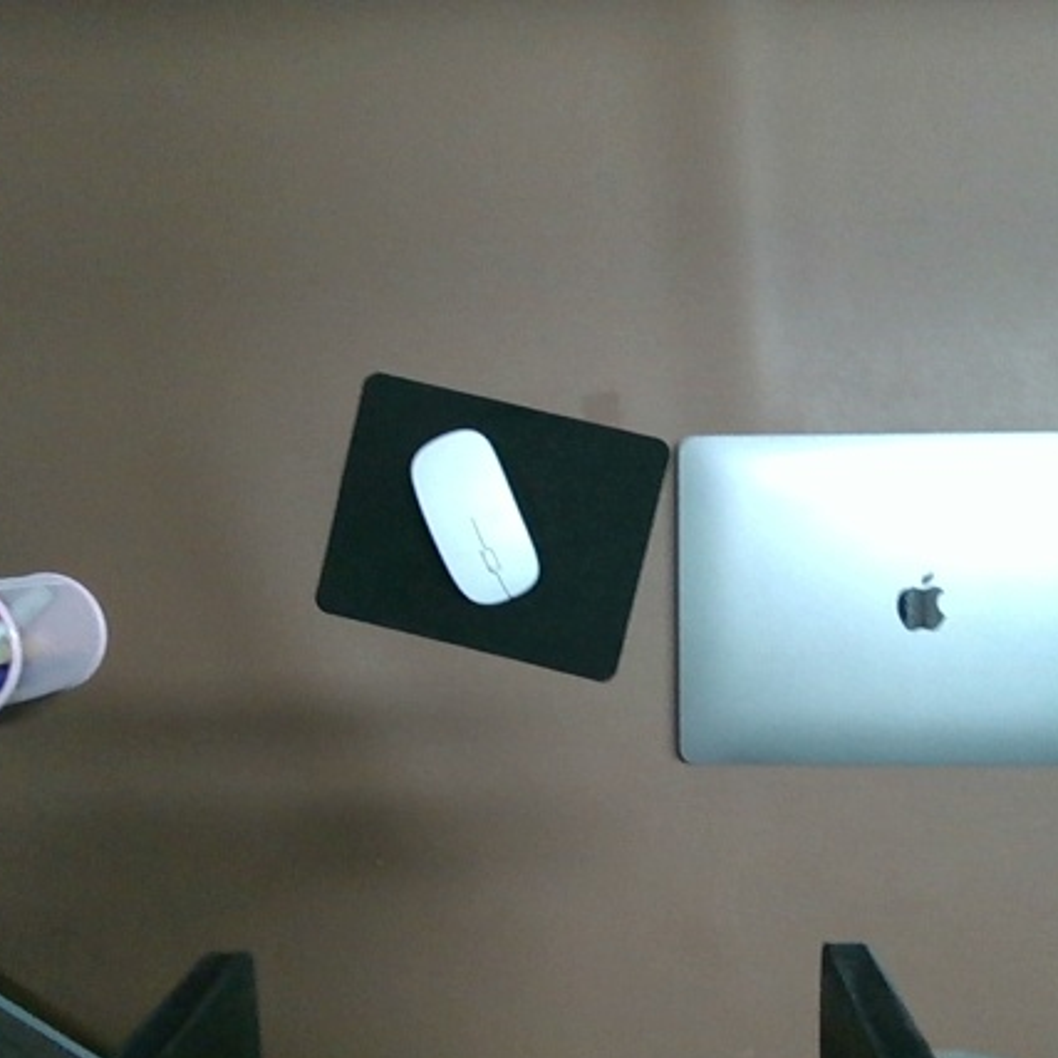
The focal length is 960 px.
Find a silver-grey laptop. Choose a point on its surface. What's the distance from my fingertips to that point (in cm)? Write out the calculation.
Where the fingertips would meet: at (544, 968), depth ≈ 16.4 cm
Silver-grey laptop: at (903, 595), depth ≈ 60.8 cm
Ahead = object depth − fingertip depth = 60.8 − 16.4 = 44.4 cm
Right of the fingertips ≈ 19.9 cm
Down from the fingertips ≈ -6.8 cm
Straight-line distance = √(ahead² + right² + down²) = √(44.4² + 19.9² + (-6.8)²) = 49.1 cm
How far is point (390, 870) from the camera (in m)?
0.652
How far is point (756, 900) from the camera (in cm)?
63.5
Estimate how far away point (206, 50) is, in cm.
62.1
